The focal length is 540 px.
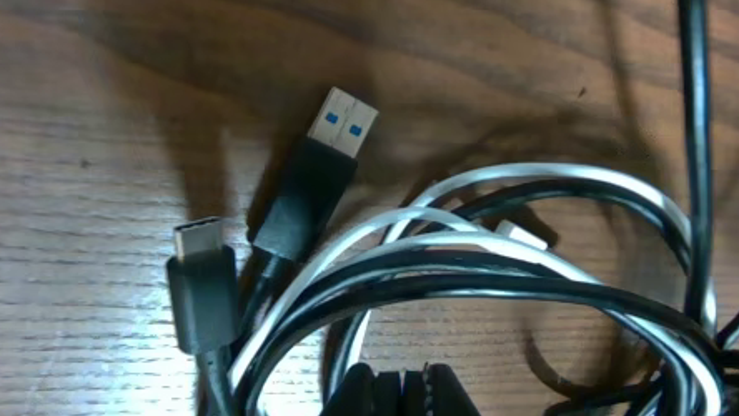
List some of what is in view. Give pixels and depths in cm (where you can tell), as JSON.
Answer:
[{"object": "white cord", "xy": [535, 170]}, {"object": "black USB plug", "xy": [315, 177], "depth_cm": 12.3}]

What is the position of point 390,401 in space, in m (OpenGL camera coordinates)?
(0.003, -0.029, -0.082)

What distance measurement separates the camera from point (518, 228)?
0.145 meters

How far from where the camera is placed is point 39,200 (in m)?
0.115

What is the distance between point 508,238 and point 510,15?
5.3 cm

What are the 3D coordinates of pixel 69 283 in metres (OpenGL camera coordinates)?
(-0.066, -0.017, -0.122)

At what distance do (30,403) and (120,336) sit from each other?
2.5cm

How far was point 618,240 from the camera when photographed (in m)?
0.157

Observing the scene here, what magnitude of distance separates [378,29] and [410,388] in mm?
77

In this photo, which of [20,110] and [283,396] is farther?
[283,396]

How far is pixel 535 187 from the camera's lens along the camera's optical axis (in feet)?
0.454

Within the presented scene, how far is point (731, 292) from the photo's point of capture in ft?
0.581

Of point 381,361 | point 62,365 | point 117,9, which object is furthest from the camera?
point 381,361

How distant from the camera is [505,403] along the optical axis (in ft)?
0.546

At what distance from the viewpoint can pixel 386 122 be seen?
128 mm

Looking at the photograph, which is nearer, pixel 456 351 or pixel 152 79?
pixel 152 79

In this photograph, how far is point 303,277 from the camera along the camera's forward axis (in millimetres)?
125

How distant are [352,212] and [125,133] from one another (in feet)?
0.172
